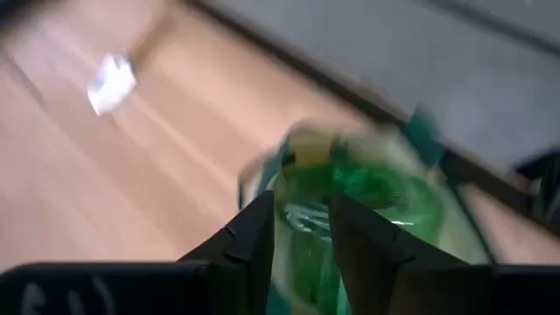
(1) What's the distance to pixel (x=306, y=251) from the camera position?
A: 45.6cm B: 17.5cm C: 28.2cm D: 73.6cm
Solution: B: 17.5cm
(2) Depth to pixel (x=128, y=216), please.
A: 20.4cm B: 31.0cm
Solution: B: 31.0cm
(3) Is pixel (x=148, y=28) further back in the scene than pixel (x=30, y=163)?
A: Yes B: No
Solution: A: Yes
